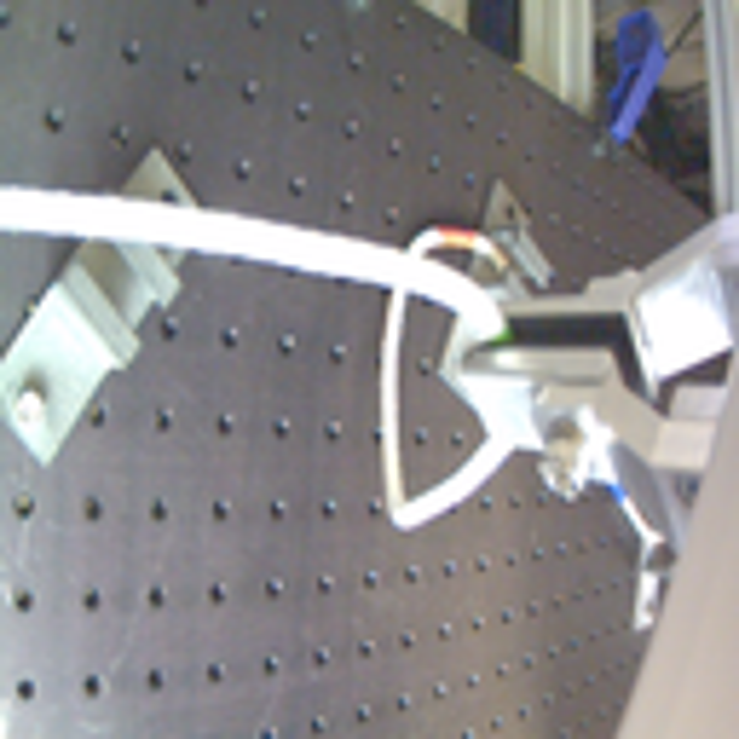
<question>Camera-to-spot at pixel (141, 147) range?</question>
<answer>That's 208mm.</answer>
<question>Please tell me the depth of the spot at pixel (586, 181) as seen from the camera.</question>
<answer>It's roughly 374mm from the lens.</answer>
<question>Can you measure the spot at pixel (557, 689) to the spot at pixel (378, 430)?</question>
<answer>Looks like 195mm.</answer>
<question>What's the depth to the spot at pixel (557, 689)?</question>
<answer>It's about 359mm away.</answer>
<question>What's the depth of the spot at pixel (372, 216) in this frame?</question>
<answer>Its depth is about 271mm.</answer>
<question>How far into the scene is the spot at pixel (435, 655), counting from the camera?</question>
<answer>296mm.</answer>
<question>the spot at pixel (378, 430) further from lens than the spot at pixel (152, 637)
Write 1 for yes and 0 for no.</question>
<answer>1</answer>
